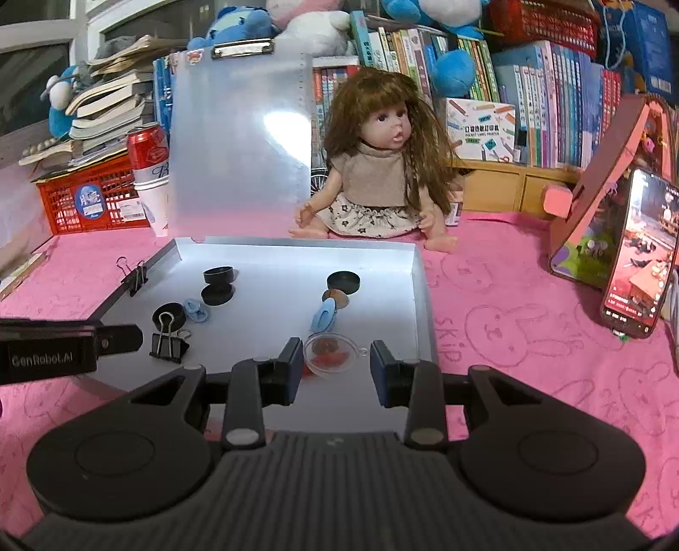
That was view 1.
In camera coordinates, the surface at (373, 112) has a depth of 0.339 m.
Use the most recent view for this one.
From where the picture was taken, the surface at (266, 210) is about 0.442 m away.
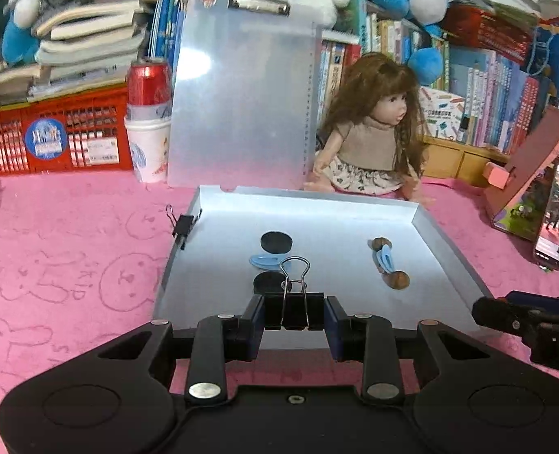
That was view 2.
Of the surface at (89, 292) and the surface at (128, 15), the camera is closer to the surface at (89, 292).
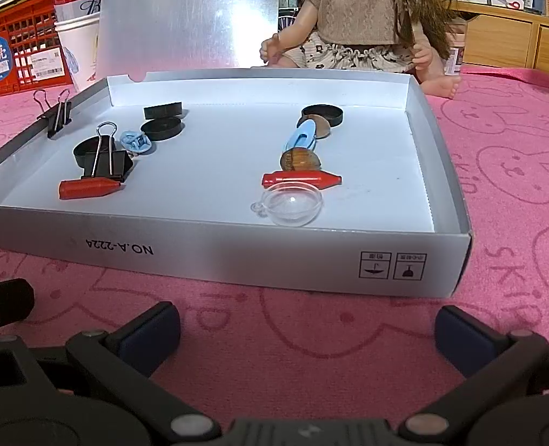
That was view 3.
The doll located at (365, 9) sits 0.378 m from the camera.
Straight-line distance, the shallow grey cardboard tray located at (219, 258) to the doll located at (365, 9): 0.340 m.
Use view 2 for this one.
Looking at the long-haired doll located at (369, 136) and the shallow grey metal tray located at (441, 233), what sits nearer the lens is the shallow grey metal tray.
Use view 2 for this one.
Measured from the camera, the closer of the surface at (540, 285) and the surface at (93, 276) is the surface at (93, 276).
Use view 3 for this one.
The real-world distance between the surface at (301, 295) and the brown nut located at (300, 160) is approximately 0.095 m.
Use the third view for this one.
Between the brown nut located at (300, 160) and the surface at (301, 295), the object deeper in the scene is the brown nut located at (300, 160).
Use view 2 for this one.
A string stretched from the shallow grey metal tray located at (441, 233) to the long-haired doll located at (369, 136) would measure 0.195 m.
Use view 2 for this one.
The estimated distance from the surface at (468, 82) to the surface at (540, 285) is 0.424 m.
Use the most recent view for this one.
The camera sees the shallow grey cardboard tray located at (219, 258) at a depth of 0.170 m.
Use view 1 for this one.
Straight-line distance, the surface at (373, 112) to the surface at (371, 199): 0.120 m.
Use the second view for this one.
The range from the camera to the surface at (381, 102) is 0.402 m.
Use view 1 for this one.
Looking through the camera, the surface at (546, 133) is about 0.408 m away.
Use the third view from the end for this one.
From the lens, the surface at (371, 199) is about 0.418 m away.
